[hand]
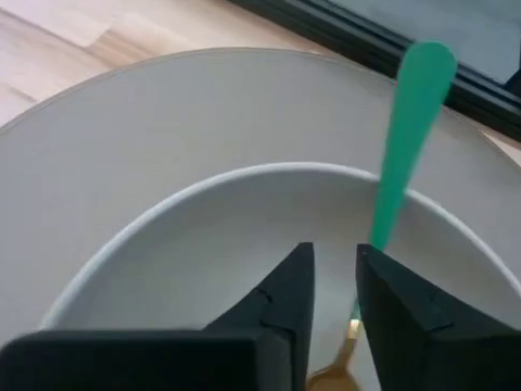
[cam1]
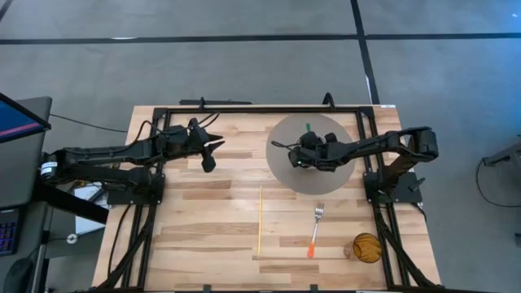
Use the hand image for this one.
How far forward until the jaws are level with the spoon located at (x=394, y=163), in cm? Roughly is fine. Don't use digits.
two centimetres
